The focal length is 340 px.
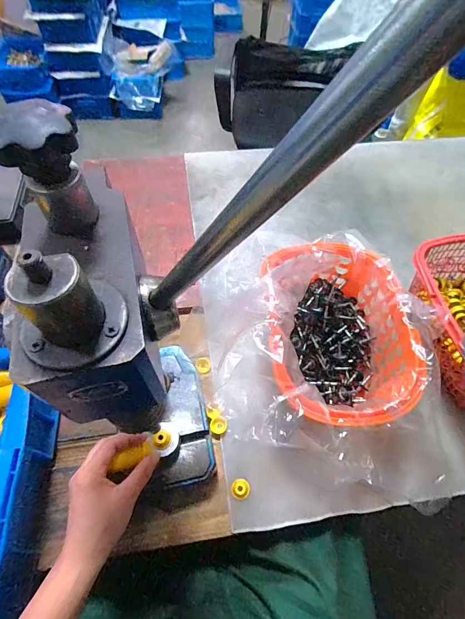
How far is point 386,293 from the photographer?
48.4cm

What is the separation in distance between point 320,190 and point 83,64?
1.614m

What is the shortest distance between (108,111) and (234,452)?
1889 mm

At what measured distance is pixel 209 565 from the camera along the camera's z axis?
0.478 metres

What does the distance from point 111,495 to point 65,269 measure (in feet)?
0.932

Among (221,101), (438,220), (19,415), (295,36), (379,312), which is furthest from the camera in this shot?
(295,36)

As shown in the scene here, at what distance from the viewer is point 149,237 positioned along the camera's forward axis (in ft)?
2.222

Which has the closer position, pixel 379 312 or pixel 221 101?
pixel 379 312

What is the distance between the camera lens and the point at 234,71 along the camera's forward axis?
4.063 ft

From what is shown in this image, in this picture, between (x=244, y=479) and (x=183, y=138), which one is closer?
(x=244, y=479)

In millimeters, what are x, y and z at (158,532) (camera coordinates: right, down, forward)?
(-94, 285, 434)

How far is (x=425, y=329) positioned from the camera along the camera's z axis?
0.428m

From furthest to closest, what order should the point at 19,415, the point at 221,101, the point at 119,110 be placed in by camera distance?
1. the point at 119,110
2. the point at 221,101
3. the point at 19,415

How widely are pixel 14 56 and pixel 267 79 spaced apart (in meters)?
1.309

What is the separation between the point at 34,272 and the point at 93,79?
2040mm

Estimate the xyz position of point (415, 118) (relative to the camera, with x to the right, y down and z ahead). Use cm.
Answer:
(75.4, -78.6, 139.9)

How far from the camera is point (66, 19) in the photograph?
4.896 feet

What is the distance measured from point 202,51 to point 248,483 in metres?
2.580

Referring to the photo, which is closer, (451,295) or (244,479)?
(244,479)

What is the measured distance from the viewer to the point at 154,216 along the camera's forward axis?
711 mm

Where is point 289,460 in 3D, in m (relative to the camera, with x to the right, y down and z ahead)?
(0.080, 0.212, 0.477)

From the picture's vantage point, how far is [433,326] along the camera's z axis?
1.411 feet

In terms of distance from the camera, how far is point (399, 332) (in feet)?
1.496
